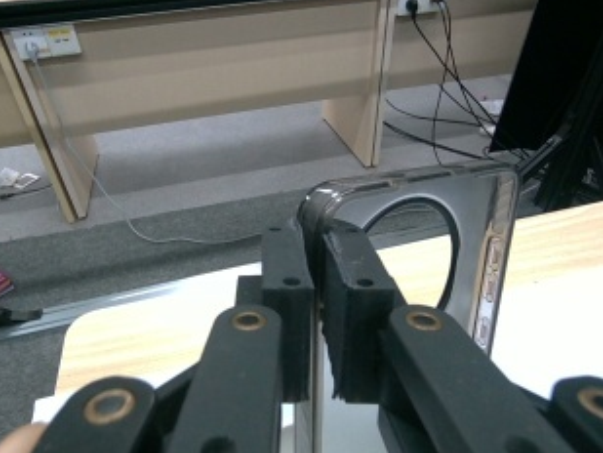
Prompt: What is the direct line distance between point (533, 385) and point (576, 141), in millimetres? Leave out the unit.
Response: 1280

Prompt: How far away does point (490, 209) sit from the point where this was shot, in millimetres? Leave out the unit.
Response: 166

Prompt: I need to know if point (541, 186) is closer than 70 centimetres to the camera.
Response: No.

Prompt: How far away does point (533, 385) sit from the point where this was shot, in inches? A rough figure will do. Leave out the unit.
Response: 12

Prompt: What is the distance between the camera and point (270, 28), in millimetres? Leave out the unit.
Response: 1381

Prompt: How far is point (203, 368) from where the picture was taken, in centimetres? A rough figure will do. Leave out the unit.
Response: 6

